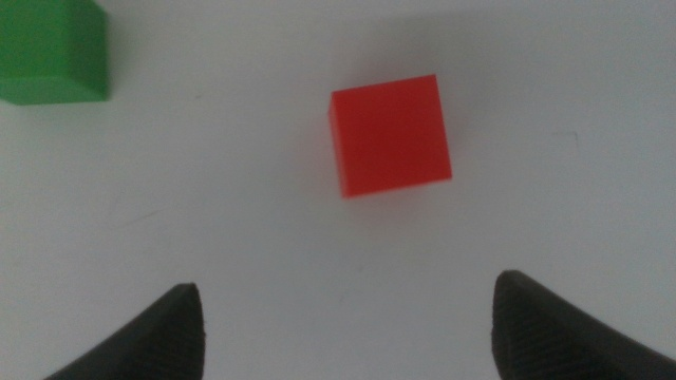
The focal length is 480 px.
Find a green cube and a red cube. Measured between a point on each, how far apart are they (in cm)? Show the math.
Green cube: at (53, 30), depth: about 22.1 cm
Red cube: at (391, 144), depth: about 22.3 cm
Offset in the image plane: about 16.4 cm
Depth offset = 22.3 - 22.1 = 0.2 cm
Total distance = sqrt(offset in the image plane^2 + depth offset^2) = sqrt(16.4^2 + 0.2^2) = 16.4 cm
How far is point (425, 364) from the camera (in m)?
0.27
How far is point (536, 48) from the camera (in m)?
0.29
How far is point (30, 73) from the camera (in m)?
0.22
